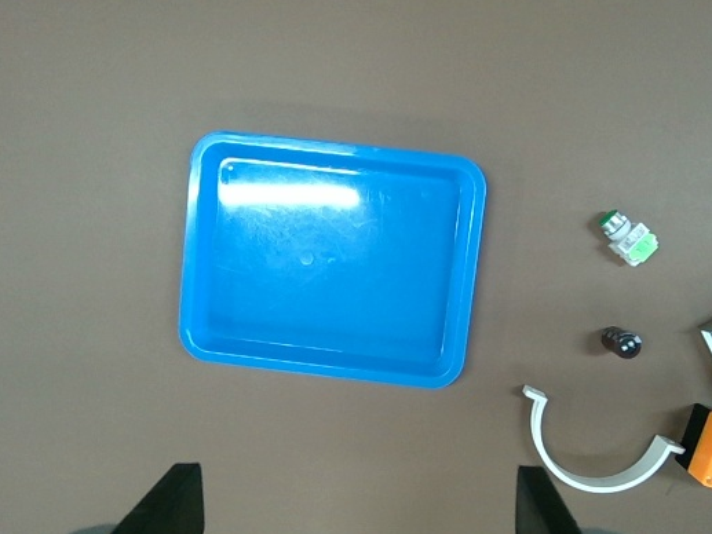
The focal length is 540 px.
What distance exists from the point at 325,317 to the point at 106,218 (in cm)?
28.8

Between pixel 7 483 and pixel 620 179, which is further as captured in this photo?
pixel 7 483

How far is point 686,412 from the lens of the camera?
0.602m

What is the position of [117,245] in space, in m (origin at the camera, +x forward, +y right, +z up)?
(0.663, -0.285, 0.025)

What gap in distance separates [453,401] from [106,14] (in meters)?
0.607

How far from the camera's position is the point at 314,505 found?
0.655m

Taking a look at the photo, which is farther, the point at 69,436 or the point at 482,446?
the point at 69,436

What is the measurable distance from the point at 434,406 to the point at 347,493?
0.155 m

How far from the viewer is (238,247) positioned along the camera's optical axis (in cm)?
64.6

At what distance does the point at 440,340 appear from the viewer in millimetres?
626

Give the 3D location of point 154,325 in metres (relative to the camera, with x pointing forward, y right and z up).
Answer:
(0.664, -0.244, -0.072)

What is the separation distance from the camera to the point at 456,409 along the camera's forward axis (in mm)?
631

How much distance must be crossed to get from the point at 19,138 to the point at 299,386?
0.445 meters

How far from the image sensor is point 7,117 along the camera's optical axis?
0.668 m

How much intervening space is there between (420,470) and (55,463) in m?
0.463

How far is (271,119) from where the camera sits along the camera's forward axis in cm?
63.5

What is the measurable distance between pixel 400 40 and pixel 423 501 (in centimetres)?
54.9

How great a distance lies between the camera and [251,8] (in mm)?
631

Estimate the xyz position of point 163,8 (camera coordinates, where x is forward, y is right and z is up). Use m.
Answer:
(0.641, -0.220, 0.295)

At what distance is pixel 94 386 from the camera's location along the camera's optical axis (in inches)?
26.63
